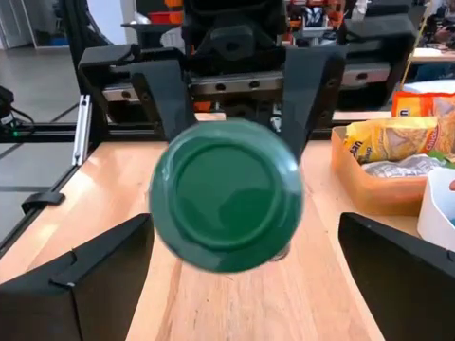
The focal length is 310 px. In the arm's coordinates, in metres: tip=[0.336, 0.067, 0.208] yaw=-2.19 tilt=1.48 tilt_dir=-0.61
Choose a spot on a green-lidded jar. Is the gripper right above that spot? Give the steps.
Green-lidded jar: pixel (226, 193)
Spot straight below the gripper: (245, 223)
Error right in the image ≈ -0.007 m
Error up in the image ≈ -0.011 m (measured in the arm's xy plane; from this camera angle, the point appears above the landing spot)
Image right, in the arm's axes = (cos(yaw), sin(yaw)) = (cos(-2.19), sin(-2.19)) = (-0.580, -0.814)
Image up, in the arm's axes = (-sin(yaw), cos(yaw)) = (0.814, -0.580)
Move = error right × image right + error up × image up = -0.007 × (-0.580, -0.814) + (-0.011) × (0.814, -0.580) = (-0.005, 0.012) m
New position = tip + move = (0.336, 0.067) + (-0.005, 0.012) = (0.331, 0.079) m
Distance to move = √((-0.005)² + 0.012²) = 0.013 m
Lined up (within 0.02 m)? 0.013 < 0.02, so yes
